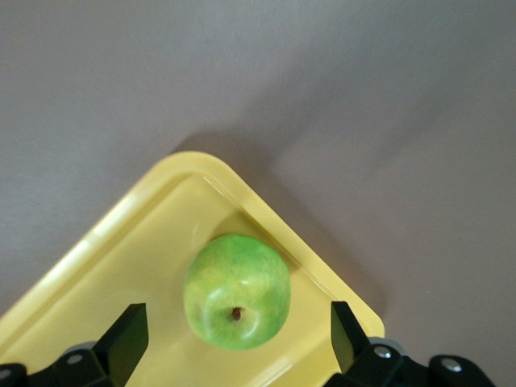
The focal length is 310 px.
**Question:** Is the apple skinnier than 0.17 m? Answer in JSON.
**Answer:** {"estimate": true}

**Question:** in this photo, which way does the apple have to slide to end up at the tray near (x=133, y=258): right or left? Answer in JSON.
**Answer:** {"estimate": "left"}

